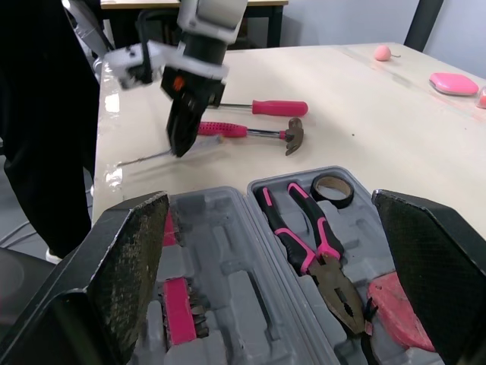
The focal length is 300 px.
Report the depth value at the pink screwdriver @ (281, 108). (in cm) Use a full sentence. The distance from the camera to the pink screwdriver @ (281, 108) is 44.9 cm.
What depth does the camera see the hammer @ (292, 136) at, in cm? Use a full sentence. Seen from the camera, the hammer @ (292, 136) lies at a depth of 39.0 cm.
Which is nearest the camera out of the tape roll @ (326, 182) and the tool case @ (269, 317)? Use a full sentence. Looking at the tape roll @ (326, 182) and the tool case @ (269, 317), the camera sits closer to the tool case.
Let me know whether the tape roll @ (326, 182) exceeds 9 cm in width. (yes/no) no
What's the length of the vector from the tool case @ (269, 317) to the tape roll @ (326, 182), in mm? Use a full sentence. The Euclidean distance from the tool case @ (269, 317) to the tape roll @ (326, 182) measures 159 mm.
